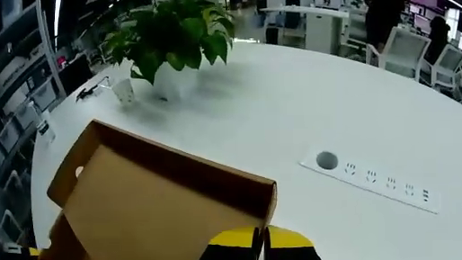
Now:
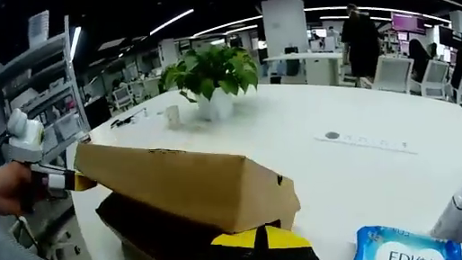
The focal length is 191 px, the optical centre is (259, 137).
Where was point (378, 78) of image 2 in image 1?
[388, 50]
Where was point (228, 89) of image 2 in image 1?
[182, 63]
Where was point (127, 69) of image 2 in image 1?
[119, 19]
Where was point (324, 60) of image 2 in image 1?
[328, 17]
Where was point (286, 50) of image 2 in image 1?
[287, 2]
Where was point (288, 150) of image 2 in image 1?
hidden
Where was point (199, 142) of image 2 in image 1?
hidden
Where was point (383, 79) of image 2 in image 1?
[393, 52]
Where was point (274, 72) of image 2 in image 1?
[272, 23]
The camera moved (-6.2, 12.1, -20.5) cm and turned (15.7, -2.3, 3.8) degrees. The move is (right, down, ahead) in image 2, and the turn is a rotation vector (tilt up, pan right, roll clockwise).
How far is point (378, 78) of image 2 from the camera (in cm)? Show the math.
Match in image 1: (388, 50)
Lens distortion: too large to triangulate
Estimated depth ~ 162.6 cm
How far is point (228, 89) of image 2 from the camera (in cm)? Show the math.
Match in image 1: (182, 63)
Lens distortion: too large to triangulate
Estimated depth ~ 63.4 cm
